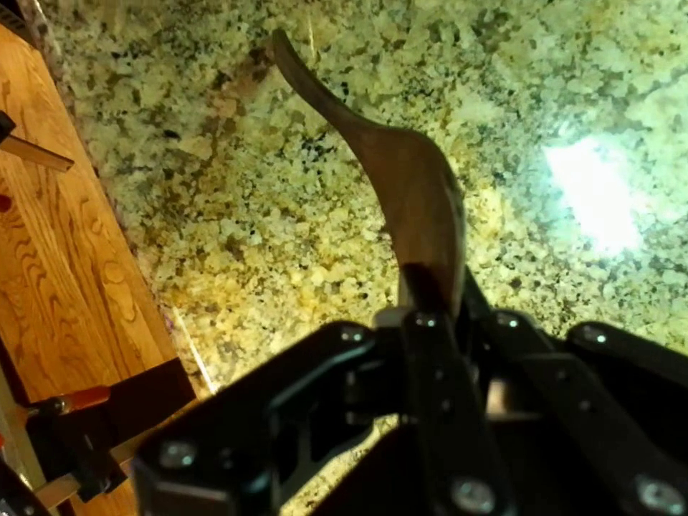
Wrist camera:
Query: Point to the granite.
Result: (226, 236)
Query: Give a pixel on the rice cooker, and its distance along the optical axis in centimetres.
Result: There isn't a rice cooker in this view.
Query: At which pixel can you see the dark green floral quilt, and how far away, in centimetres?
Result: There isn't a dark green floral quilt in this view.
